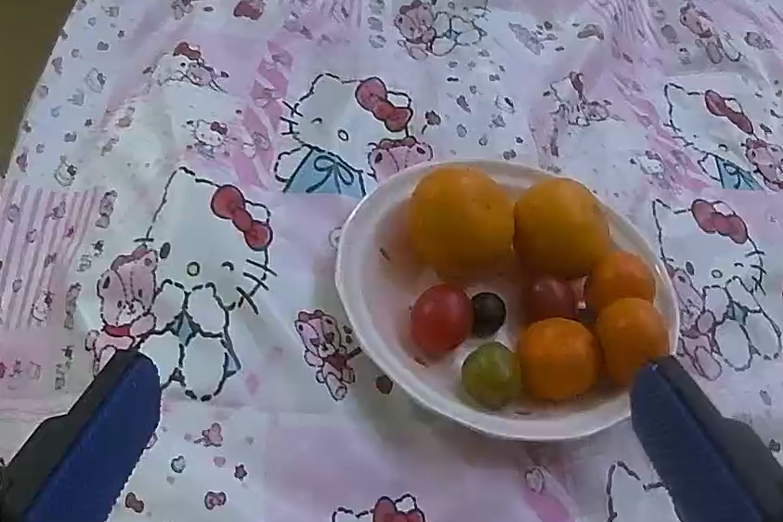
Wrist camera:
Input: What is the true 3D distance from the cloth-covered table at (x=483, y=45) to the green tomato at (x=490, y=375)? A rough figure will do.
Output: About 12 inches.
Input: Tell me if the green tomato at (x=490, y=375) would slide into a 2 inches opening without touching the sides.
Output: yes
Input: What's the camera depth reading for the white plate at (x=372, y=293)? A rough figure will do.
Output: About 12 inches from the camera.
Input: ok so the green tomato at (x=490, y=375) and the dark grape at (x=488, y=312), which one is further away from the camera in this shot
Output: Farther: the dark grape
